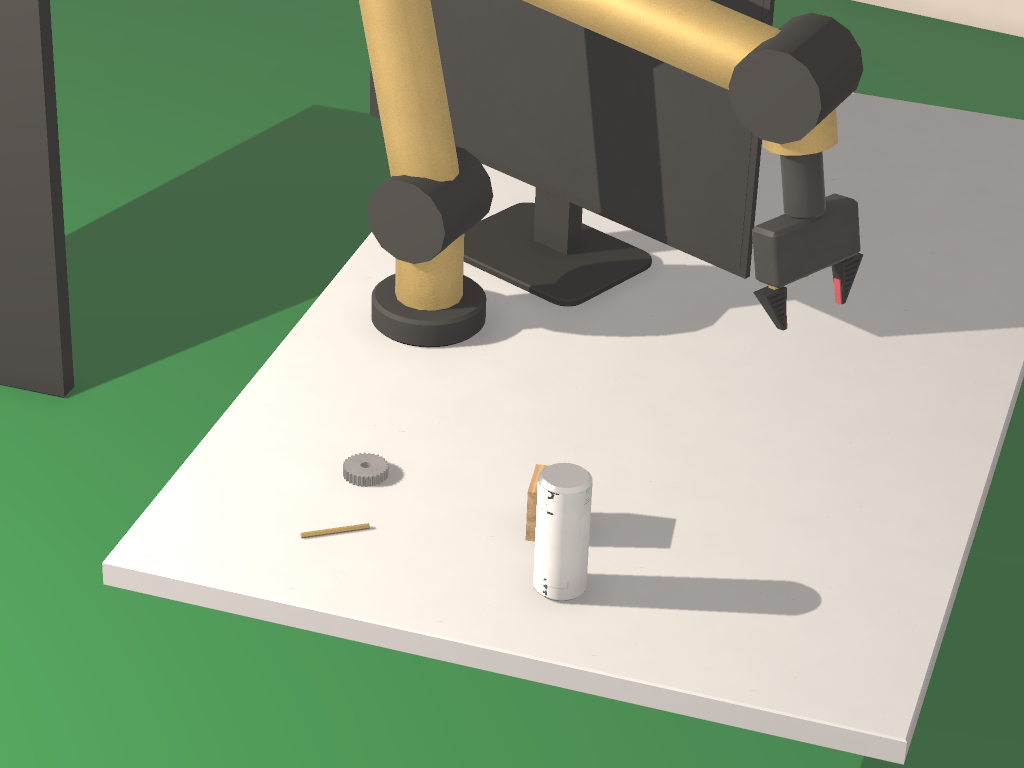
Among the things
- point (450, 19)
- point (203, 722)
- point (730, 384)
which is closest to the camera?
point (730, 384)

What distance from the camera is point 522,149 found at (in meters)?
3.14

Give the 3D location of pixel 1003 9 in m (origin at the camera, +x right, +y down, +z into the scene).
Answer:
(1.018, -0.776, 5.395)

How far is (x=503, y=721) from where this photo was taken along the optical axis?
3.41 metres

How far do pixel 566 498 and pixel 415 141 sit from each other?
566mm

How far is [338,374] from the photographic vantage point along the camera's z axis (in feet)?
9.63

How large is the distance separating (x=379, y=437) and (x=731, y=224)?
478 mm

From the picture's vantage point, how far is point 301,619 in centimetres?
256.3

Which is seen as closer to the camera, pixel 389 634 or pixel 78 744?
pixel 389 634

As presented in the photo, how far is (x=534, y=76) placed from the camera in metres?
3.08

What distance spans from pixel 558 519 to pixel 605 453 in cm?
30.1

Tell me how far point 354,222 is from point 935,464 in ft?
6.45

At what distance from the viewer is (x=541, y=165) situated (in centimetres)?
313.2

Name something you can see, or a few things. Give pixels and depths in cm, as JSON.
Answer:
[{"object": "monitor", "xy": [592, 148], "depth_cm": 306.2}]

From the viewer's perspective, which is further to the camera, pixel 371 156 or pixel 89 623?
pixel 371 156

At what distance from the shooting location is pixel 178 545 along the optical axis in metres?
2.64

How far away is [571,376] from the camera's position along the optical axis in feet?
9.67

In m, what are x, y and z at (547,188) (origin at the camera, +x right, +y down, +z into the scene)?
(0.043, -0.236, 3.140)
